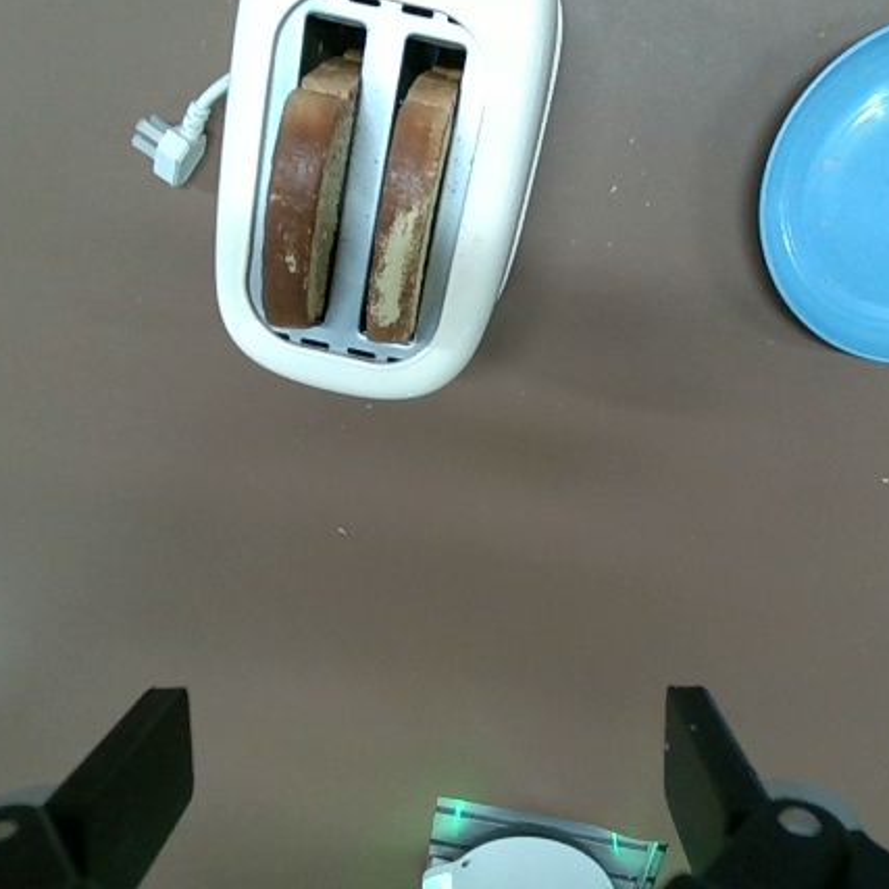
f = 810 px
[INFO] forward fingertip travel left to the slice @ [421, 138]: 14 cm
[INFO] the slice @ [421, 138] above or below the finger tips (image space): above
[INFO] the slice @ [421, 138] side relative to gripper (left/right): left
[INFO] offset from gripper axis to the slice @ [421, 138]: left by 1 cm / up by 14 cm
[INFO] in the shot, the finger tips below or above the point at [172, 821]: above
